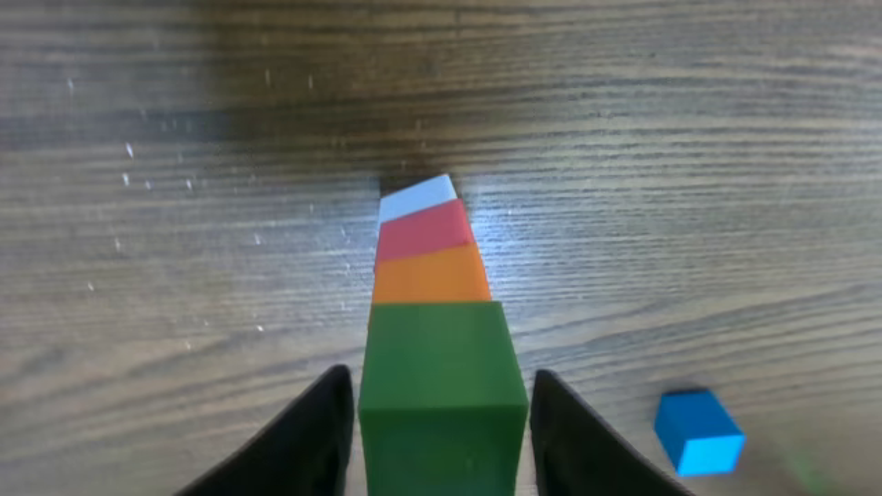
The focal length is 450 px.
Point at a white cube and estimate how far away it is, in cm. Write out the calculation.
Pixel: (416, 196)
Endpoints: (379, 212), (452, 185)
Apparent size = sqrt((452 - 379)^2 + (212 - 185)^2) = 78 px
Real size: about 2.6 cm
Depth = focal length * real size / apparent size = 450 * 2.6 / 78 = 15.0 cm
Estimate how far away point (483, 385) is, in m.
0.074
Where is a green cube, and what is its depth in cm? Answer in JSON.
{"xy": [441, 357], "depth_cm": 7.8}
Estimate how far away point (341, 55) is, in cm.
13.8
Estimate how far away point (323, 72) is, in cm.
14.0
